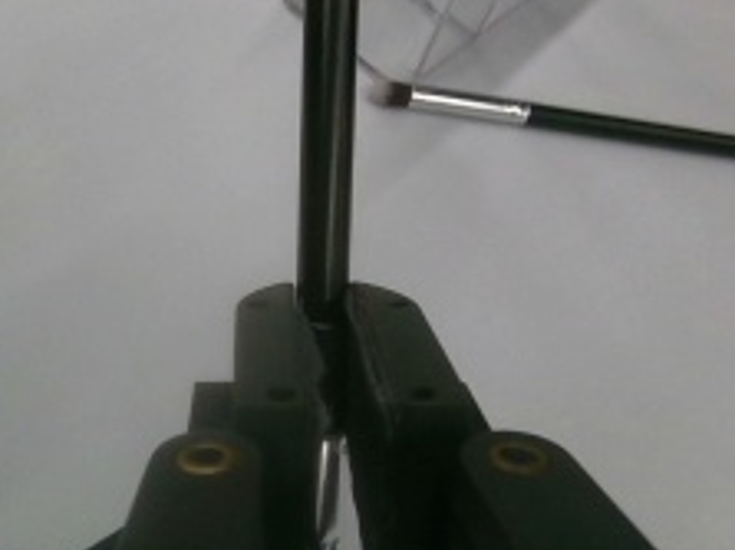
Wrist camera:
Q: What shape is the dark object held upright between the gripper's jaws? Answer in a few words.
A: A long, thin rod
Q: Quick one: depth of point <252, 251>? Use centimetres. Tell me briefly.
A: Looking through the camera, point <252, 251> is about 20.0 centimetres away.
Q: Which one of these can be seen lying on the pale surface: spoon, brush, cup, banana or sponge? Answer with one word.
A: Brush
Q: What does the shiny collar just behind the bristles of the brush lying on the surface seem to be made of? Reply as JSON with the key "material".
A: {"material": "metal"}
